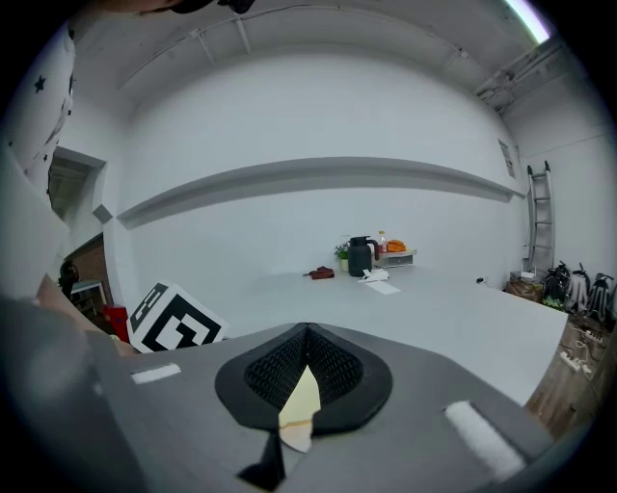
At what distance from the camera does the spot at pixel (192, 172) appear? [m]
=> I'd estimate 0.79 metres.
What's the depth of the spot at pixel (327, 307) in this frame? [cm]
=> 47 centimetres or so.
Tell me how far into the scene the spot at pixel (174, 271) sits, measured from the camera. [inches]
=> About 38 inches.
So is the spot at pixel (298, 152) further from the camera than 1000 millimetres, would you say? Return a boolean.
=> false
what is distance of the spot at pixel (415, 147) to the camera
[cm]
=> 81 centimetres or so.
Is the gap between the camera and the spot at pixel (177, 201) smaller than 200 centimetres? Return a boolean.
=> true
